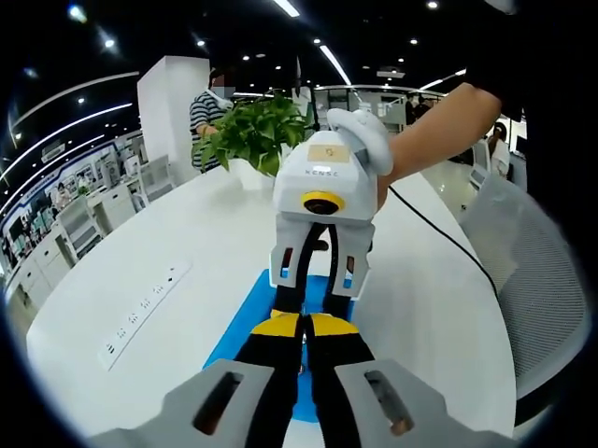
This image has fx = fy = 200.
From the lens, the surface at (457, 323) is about 7.3 in away.
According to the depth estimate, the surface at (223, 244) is 16.2 in from the camera.
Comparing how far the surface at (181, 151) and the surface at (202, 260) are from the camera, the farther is the surface at (181, 151).
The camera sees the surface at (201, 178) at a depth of 38.8 in.
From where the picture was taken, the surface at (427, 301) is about 9.1 in away.
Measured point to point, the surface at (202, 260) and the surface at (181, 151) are 112.6 in apart.
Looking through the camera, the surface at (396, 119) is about 185.4 in away.
